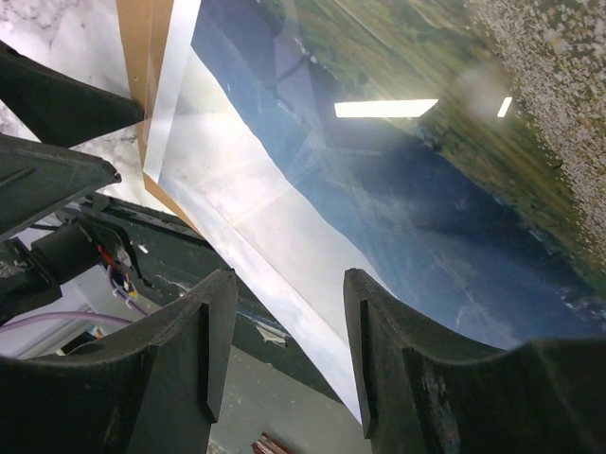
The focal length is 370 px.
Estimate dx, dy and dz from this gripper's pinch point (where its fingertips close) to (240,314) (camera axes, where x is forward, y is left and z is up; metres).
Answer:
(0.185, 0.053, -0.057)

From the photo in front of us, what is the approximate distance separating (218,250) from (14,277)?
0.861 ft

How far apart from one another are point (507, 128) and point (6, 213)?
0.768 feet

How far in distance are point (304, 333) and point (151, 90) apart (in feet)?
0.648

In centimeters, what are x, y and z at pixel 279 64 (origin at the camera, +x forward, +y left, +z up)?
(16.7, 1.2, 7.4)

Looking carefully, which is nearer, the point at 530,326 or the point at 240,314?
the point at 530,326

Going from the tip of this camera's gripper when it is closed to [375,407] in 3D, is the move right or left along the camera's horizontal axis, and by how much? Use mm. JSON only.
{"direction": "right", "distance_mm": 23}

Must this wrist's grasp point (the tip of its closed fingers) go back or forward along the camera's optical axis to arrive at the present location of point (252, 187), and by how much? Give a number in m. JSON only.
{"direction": "forward", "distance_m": 0.076}

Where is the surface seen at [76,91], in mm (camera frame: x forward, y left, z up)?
(238, 148, 89)

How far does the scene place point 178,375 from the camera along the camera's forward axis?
0.081 metres

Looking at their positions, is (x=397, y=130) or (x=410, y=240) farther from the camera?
(x=410, y=240)

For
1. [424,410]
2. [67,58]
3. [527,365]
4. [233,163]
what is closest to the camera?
[527,365]

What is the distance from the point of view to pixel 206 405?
102mm

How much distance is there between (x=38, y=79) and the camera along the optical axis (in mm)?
230

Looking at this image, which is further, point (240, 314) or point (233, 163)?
point (240, 314)

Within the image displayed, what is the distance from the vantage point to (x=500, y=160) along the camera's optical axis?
5.17 inches

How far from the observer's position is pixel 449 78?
12.7 centimetres

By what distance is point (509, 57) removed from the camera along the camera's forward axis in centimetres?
11.4

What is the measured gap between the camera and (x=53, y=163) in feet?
0.596

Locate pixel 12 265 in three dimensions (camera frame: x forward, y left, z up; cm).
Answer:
(39.5, 31.5, -3.9)

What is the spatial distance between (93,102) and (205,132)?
87 mm

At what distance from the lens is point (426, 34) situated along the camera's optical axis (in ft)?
0.408

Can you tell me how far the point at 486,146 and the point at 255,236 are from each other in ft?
0.519

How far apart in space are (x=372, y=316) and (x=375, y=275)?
106 mm

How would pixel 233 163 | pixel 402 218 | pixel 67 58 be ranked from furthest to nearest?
pixel 67 58, pixel 233 163, pixel 402 218

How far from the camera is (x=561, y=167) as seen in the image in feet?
0.396

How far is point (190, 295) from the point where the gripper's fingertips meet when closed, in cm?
4.7
